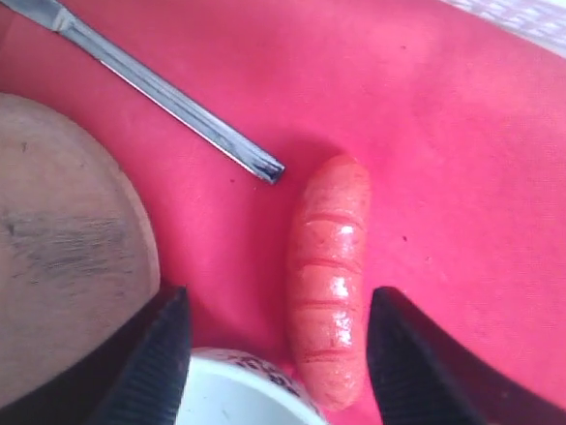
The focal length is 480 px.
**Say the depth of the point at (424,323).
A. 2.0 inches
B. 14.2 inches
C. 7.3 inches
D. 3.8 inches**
D. 3.8 inches

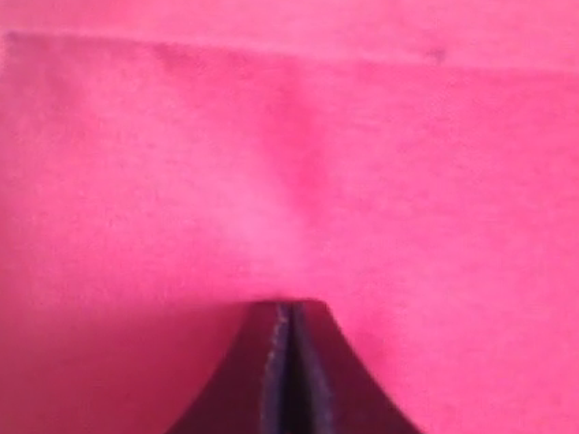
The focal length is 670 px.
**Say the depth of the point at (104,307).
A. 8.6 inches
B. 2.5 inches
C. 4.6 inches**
C. 4.6 inches

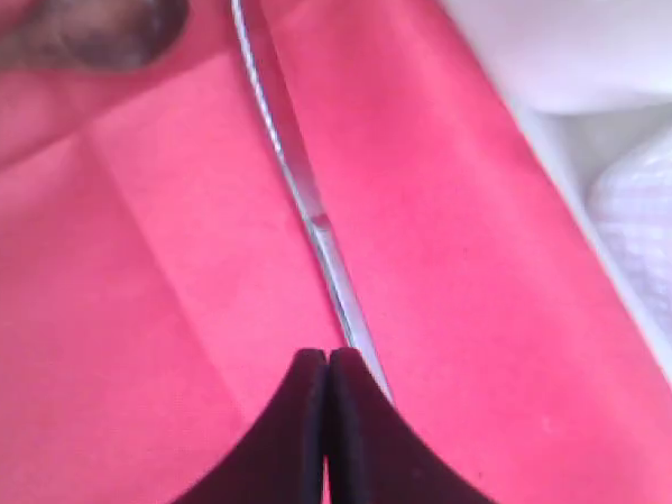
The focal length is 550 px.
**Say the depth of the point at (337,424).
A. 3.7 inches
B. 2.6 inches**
A. 3.7 inches

